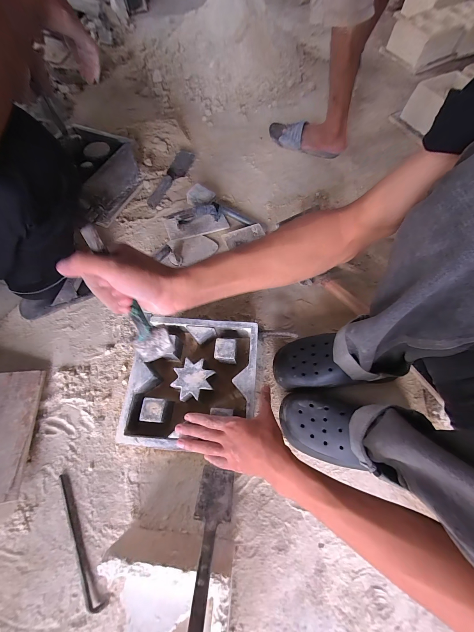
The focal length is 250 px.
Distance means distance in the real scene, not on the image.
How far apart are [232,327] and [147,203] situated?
54.7 centimetres

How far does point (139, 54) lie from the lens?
1.112m

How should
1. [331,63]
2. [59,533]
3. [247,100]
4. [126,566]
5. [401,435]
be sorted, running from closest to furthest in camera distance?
[401,435] → [126,566] → [59,533] → [331,63] → [247,100]

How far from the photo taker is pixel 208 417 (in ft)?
1.293

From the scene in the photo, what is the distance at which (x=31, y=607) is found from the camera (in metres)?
0.425

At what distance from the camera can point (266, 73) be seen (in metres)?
1.011

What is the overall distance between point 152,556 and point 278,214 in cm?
85.5

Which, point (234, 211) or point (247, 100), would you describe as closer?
point (234, 211)

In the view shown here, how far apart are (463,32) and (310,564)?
2.211 metres

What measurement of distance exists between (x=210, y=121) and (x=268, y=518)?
1258 millimetres

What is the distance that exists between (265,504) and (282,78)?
4.898ft

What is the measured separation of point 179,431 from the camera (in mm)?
400

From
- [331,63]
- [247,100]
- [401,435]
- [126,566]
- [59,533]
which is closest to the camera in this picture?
[401,435]

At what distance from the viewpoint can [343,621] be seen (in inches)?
15.87

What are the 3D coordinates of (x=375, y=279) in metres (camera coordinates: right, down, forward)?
(0.370, -0.096, 0.656)

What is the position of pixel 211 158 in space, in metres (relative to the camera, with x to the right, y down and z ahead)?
(-0.092, -0.572, 0.890)

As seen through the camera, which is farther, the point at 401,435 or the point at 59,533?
the point at 59,533

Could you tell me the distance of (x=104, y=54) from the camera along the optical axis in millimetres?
1096

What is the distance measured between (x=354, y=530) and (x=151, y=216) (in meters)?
0.831

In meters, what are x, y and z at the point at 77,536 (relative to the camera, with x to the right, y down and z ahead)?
(-0.299, 0.415, 0.461)

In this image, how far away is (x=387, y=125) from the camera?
97.9cm

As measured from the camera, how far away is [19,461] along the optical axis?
48.6 cm

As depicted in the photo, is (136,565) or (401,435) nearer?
(401,435)
